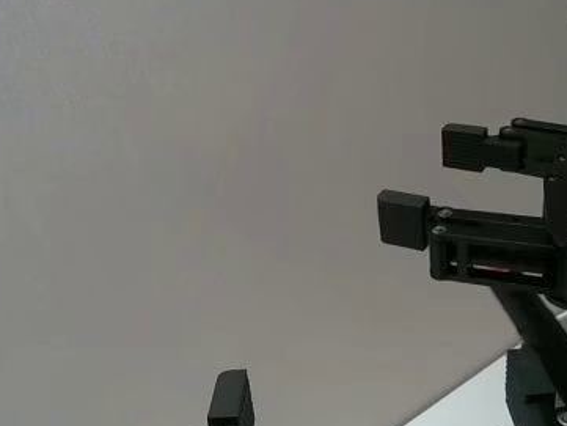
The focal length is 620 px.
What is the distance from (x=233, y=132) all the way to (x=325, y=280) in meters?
0.107

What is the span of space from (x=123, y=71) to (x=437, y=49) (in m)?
0.191

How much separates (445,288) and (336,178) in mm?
116

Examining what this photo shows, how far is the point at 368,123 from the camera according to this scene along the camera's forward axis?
36.9cm

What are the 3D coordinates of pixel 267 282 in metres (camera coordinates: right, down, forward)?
(-0.008, 0.039, 0.362)

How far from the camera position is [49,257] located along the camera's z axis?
12.35 inches

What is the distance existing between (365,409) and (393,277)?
8.8cm

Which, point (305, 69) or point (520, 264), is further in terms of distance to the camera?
point (305, 69)

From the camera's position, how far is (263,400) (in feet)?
1.230

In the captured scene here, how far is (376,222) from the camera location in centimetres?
38.3

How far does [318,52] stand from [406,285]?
16.0cm

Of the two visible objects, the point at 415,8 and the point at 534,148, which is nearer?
the point at 534,148

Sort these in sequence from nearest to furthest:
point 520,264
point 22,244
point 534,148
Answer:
point 520,264 < point 534,148 < point 22,244

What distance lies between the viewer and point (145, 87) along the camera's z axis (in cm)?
31.5

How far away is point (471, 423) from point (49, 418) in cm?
25.1

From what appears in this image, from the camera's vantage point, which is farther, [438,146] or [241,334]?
[438,146]

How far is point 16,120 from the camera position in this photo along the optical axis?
0.972ft

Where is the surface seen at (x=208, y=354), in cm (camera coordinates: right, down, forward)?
(-4.1, 7.8, 35.6)

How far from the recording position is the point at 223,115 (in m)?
0.334

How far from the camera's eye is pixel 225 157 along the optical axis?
1.111 feet

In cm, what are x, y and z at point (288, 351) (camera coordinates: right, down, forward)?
(0.4, 8.2, 37.6)

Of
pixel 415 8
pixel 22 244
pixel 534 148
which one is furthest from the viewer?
pixel 415 8

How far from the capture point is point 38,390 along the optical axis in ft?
1.061
